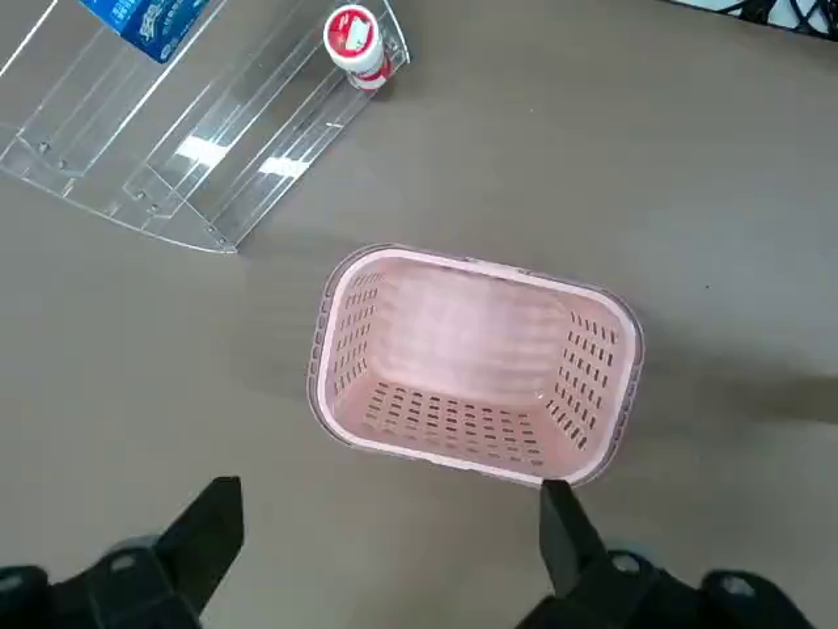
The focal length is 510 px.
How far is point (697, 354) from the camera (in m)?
0.636
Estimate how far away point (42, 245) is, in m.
0.649
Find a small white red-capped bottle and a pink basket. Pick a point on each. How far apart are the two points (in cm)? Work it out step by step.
Small white red-capped bottle: pixel (354, 39), depth ≈ 48.1 cm
Pink basket: pixel (495, 370), depth ≈ 64.6 cm
Offset across the image ≈ 36.6 cm
Depth offset = 64.6 - 48.1 = 16.5 cm
Total distance = √(offset across the image² + depth offset²) = √(36.6² + 16.5²) = 40.1 cm
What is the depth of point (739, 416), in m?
0.647
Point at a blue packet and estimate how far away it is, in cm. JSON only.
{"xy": [152, 25], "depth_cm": 38.0}
